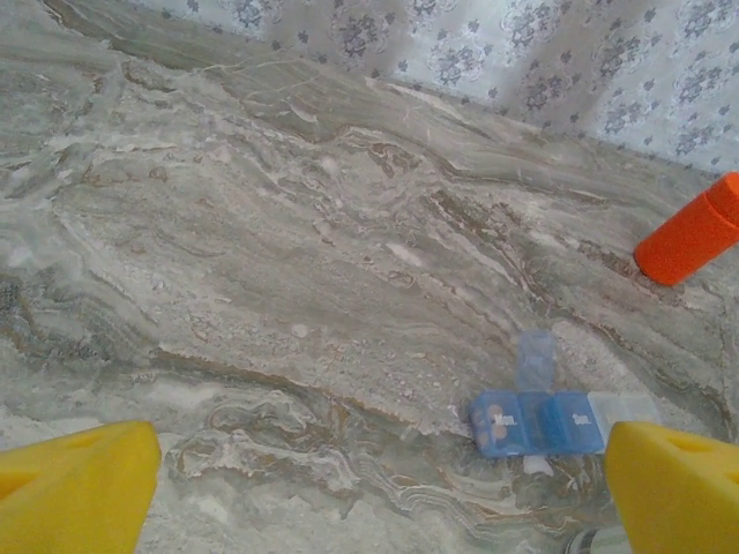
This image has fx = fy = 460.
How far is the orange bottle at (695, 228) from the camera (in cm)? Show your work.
True size ≈ 5.2 cm
Edges: (681, 210), (716, 257)
Size in pixels = √((716 - 681)² + (257 - 210)²) = 59 px
Distance from the camera = focal length × true size / size in pixels = 460 × 5.2 / 59 = 40.5 cm
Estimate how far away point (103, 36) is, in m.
0.420
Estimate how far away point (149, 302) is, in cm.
28.4
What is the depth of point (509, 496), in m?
0.279
